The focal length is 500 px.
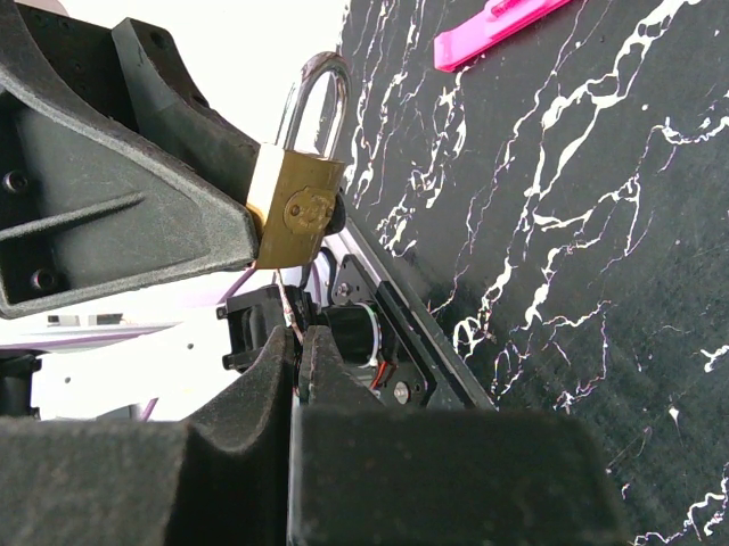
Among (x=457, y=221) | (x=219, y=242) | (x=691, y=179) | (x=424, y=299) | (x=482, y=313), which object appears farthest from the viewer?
(x=424, y=299)

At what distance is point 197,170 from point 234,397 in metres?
0.11

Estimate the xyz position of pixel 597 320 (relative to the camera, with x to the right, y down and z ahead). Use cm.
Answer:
(12.9, 2.6, 28.3)

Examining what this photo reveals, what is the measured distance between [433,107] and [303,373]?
0.36m

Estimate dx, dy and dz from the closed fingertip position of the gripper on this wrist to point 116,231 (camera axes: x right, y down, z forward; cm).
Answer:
(-5.0, -3.1, -1.5)

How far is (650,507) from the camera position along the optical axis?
25.6cm

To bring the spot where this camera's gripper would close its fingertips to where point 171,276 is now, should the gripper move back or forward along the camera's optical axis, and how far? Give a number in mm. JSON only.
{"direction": "back", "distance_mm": 21}

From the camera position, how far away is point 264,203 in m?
0.12

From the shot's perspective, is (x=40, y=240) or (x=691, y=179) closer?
(x=40, y=240)

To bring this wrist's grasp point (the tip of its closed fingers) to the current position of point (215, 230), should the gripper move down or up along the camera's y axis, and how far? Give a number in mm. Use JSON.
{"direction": "up", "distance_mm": 30}

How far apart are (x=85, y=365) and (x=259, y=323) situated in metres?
0.16

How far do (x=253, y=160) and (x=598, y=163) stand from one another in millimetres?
205

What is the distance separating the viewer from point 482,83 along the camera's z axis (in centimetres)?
36.2

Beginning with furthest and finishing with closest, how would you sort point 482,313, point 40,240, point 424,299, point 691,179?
point 424,299 → point 482,313 → point 691,179 → point 40,240

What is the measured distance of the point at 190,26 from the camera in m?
0.55

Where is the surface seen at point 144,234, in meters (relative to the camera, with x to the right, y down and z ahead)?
(-0.060, -0.010, 0.129)

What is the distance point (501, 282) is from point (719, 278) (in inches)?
5.31

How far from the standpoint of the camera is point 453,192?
39.4 cm

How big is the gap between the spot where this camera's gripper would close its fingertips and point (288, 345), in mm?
27

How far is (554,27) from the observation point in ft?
1.00

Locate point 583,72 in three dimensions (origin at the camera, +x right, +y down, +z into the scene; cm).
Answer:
(12.3, -11.4, 28.8)

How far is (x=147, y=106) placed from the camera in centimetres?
18.1

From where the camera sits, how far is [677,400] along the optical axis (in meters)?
0.24

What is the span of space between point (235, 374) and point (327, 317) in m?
0.10

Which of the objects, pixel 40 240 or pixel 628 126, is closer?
pixel 40 240

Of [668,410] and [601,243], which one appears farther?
[601,243]

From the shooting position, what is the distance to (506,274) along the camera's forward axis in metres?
0.34
